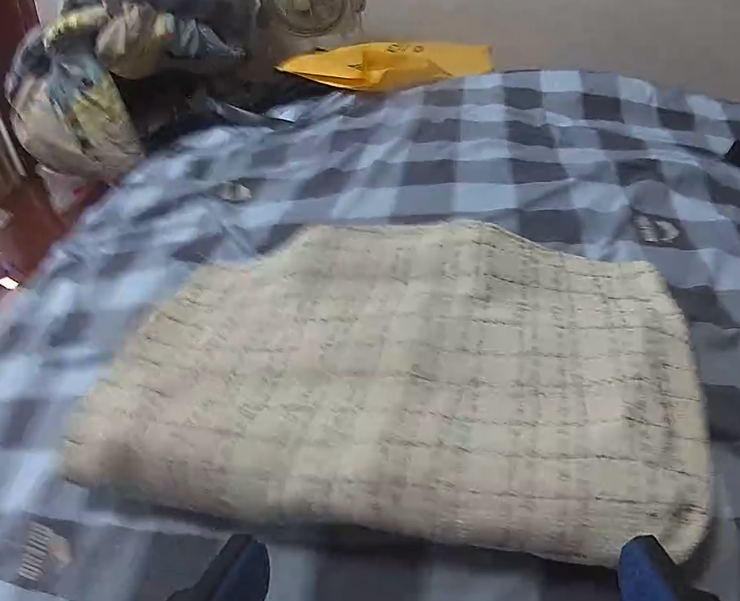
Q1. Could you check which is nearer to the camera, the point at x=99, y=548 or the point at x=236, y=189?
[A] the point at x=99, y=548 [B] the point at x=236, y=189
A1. A

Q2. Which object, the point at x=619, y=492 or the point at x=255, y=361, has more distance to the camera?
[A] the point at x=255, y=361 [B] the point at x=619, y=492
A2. A

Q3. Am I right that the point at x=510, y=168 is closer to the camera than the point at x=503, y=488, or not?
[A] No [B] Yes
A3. A

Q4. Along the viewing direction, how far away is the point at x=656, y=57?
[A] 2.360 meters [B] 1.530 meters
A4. B

